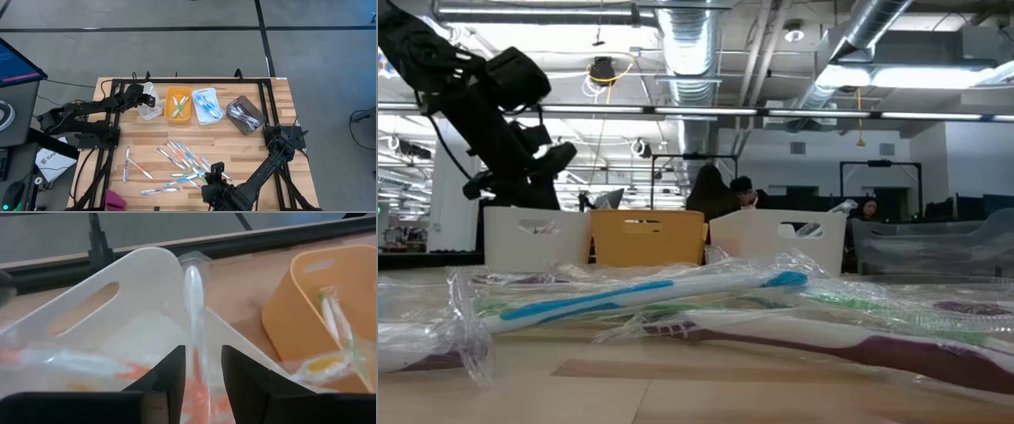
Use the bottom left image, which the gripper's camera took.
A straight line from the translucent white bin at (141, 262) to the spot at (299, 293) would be 0.13 meters long.
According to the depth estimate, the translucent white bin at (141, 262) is 0.14 meters from the camera.
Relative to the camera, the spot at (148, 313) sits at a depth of 0.20 meters.
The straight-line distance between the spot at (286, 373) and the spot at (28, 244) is 1.70 meters.
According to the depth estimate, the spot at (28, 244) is 1.26 meters from the camera.
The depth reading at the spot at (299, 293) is 0.15 meters.
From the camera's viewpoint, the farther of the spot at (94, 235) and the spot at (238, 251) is the spot at (238, 251).
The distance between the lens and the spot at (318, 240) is 0.32 meters.
